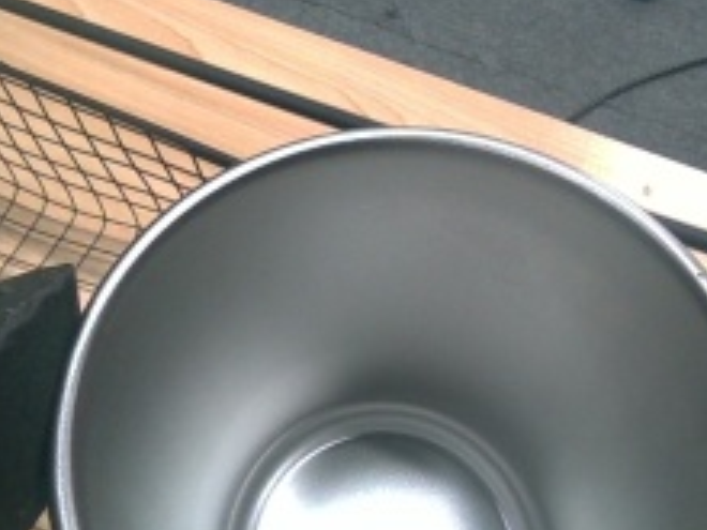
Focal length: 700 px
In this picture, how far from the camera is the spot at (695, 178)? 11 inches
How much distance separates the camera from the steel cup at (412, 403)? 5 inches
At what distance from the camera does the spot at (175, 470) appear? 4 inches
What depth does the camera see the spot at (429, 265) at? 4 inches
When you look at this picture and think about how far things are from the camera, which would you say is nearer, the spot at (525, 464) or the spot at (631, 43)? The spot at (525, 464)
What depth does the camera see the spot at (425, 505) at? 4 inches
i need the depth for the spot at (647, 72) 49 inches
